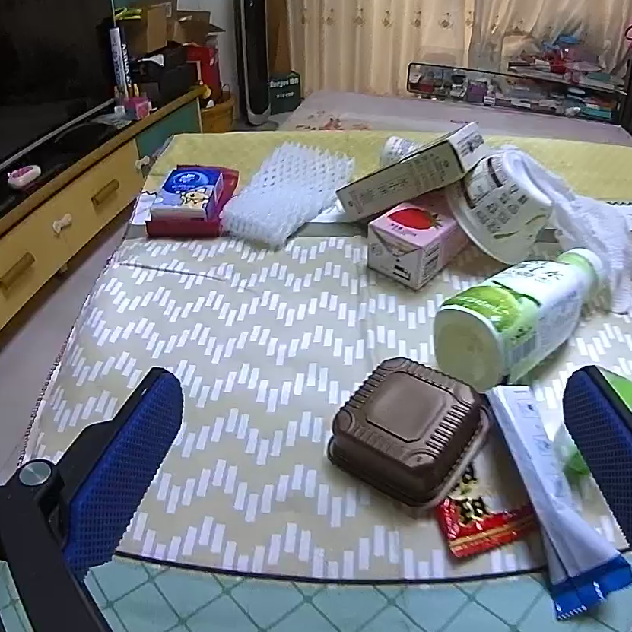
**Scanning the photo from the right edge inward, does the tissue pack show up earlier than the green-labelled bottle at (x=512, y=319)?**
no

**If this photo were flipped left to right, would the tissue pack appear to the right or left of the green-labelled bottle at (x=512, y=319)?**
right

